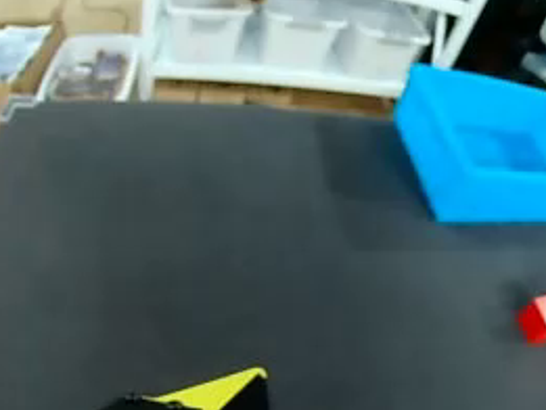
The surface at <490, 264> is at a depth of 358 mm.
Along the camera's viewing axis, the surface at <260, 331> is 284 mm out.
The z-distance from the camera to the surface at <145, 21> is 1365 mm.
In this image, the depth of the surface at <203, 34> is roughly 1418 mm.
